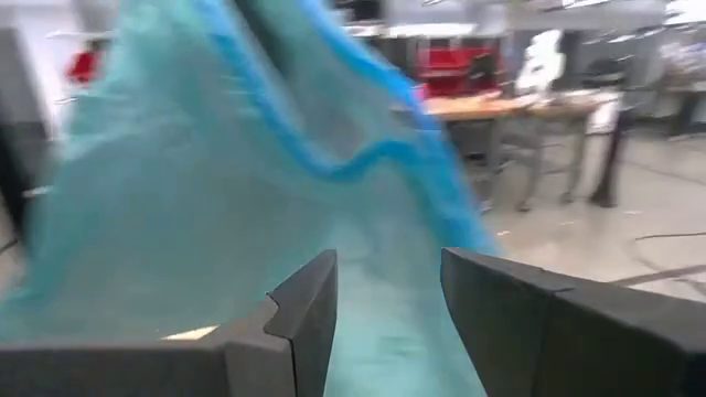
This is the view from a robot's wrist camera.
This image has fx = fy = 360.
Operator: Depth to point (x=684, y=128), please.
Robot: approx. 4.82 metres
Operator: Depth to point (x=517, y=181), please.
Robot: approx. 4.14 metres
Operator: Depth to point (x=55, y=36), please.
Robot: approx. 3.82 metres
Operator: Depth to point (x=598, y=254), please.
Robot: approx. 2.67 metres
